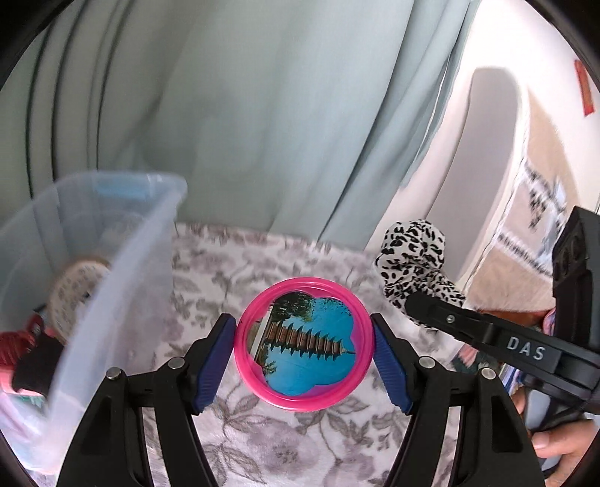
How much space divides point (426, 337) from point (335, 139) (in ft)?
1.236

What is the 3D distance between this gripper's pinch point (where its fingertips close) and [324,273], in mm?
305

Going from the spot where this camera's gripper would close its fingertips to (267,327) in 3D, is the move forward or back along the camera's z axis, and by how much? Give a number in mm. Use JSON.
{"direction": "back", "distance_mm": 27}

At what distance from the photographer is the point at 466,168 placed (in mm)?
343

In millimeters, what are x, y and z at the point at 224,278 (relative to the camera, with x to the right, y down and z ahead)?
(-118, 32, 351)

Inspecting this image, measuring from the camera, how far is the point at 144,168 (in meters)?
0.327

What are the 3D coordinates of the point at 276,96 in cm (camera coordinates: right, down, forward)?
(-3.3, -24.7, 28.9)

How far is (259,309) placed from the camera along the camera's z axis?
110mm

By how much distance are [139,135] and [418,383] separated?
0.454 metres

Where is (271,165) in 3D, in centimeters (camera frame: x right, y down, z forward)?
(-4.7, -16.1, 37.6)

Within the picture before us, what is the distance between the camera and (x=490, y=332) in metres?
0.091

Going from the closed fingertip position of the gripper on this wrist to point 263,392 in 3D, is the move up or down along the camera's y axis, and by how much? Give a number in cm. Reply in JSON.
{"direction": "down", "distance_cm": 2.2}

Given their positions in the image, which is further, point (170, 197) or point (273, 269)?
point (273, 269)

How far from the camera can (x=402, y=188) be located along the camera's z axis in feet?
1.453

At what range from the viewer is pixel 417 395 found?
0.060 m

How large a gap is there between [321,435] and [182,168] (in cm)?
43.8

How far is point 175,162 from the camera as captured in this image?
0.330 m

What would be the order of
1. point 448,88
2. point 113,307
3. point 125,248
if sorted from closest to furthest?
point 113,307
point 125,248
point 448,88

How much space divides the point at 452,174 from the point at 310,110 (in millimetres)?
315

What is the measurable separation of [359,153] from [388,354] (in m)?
0.344

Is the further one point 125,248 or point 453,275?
point 453,275

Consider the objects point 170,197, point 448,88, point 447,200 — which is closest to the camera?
point 170,197

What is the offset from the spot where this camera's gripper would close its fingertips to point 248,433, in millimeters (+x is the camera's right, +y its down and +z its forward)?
(-51, 145, 52)

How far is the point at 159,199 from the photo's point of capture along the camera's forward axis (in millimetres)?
224

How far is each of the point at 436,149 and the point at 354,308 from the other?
0.450 metres

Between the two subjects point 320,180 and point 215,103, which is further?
point 320,180

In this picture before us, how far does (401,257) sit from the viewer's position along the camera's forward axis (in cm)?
14.5
